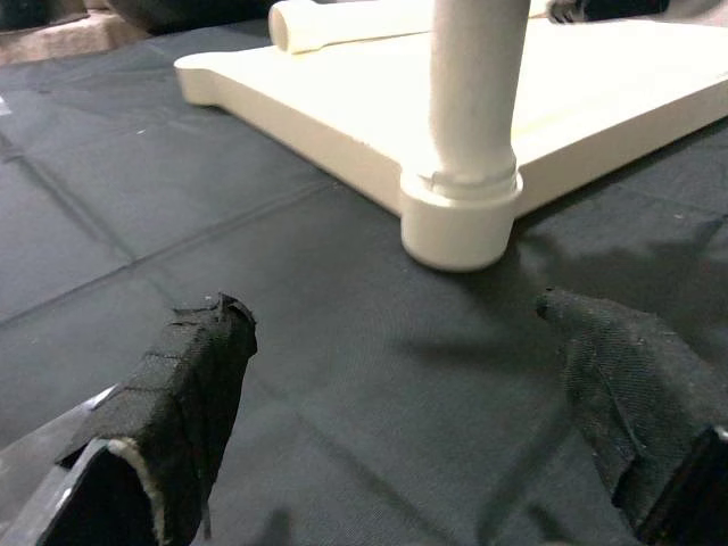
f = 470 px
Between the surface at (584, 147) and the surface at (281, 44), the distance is 11.8 inches.
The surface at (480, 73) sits 6.0 inches from the camera.
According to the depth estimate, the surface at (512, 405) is 5.8 inches from the camera.
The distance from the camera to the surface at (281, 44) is 16.5 inches.
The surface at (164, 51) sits 23.5 inches from the camera.
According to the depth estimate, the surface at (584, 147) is 9.2 inches from the camera.
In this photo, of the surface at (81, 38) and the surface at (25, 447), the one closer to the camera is the surface at (25, 447).
